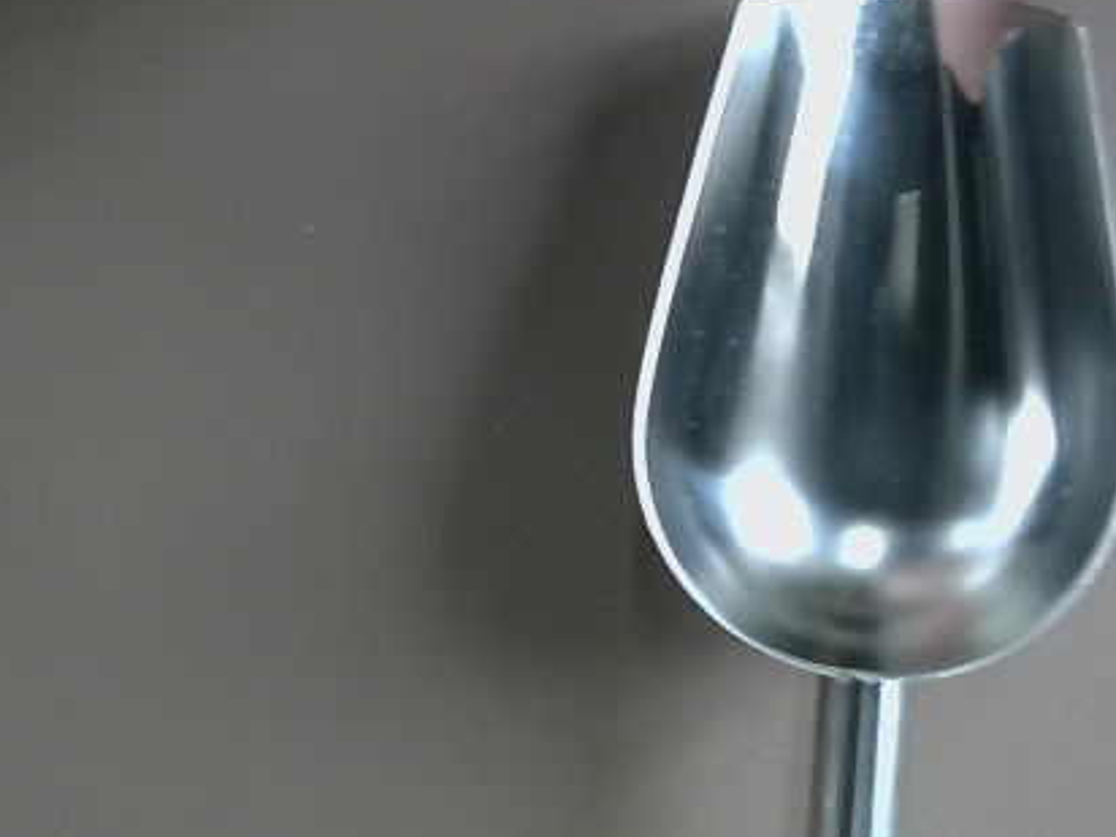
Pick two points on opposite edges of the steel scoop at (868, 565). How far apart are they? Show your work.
True size ≈ 8.5 cm
Edge pixels: (646, 521), (1068, 606)
Size in the image = √((1068 − 646)² + (606 − 521)²) = 430 px
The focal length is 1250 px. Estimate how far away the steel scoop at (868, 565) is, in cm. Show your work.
Distance from the camera = focal length × true size / size in the image = 1250 × 8.5 / 430 = 24.7 cm
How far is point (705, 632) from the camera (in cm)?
29.5
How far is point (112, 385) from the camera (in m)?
0.289
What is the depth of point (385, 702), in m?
0.299
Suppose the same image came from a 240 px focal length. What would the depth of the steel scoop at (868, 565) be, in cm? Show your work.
Distance from the camera = focal length × true size / size in the image = 240 × 8.5 / 430 = 4.7 cm
